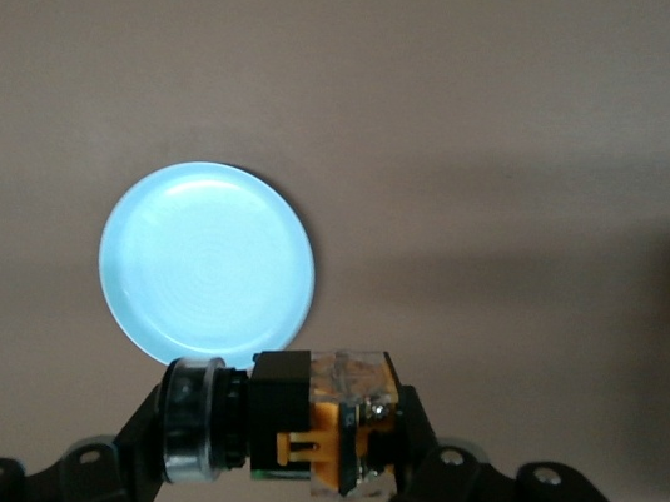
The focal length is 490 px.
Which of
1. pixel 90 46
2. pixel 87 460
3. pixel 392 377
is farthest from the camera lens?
pixel 90 46

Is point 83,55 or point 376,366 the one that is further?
point 83,55

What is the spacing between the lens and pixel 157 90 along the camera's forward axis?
1.311 ft

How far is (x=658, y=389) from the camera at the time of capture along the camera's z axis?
0.432m

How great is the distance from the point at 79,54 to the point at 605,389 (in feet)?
1.764

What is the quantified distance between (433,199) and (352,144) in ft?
0.269

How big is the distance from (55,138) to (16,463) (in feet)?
1.245

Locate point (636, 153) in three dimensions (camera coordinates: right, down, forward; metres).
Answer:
(0.243, -0.079, 0.396)

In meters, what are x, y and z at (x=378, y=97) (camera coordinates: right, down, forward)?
(0.036, -0.126, 0.395)

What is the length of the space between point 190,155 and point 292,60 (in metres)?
0.117

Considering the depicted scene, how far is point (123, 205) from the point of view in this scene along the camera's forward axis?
0.402m

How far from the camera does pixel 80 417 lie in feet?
1.501

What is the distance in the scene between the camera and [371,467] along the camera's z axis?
13.0 cm

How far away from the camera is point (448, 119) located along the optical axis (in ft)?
1.300

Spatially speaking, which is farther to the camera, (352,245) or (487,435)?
(487,435)

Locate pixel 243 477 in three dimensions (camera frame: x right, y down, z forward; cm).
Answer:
(-8.7, 21.6, 46.2)

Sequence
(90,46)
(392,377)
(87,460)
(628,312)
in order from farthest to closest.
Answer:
(628,312), (90,46), (392,377), (87,460)

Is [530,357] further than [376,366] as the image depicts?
Yes

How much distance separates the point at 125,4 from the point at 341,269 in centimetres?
28.6

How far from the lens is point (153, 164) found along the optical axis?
0.411 m

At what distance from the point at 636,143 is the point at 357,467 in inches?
15.13

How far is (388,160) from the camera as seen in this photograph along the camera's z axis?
15.90 inches

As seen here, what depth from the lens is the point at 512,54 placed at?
1.264 ft
